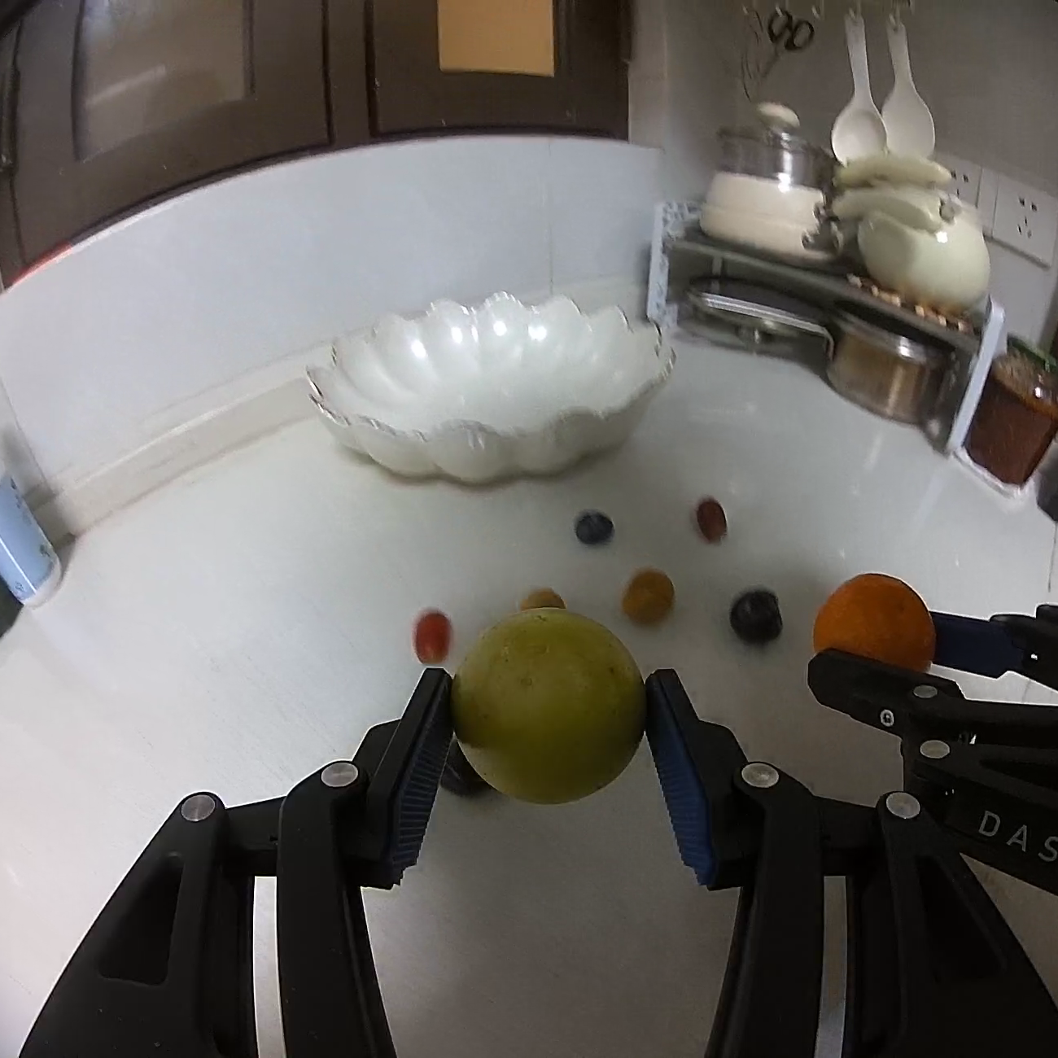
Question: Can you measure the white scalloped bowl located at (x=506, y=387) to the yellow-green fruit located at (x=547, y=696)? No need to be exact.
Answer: Estimated: 391 millimetres.

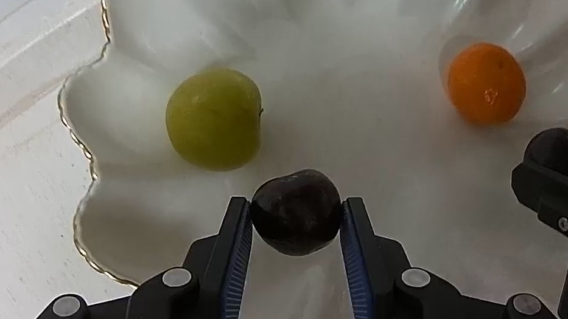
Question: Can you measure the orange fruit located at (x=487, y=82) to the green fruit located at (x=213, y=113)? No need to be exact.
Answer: Estimated: 135 millimetres.

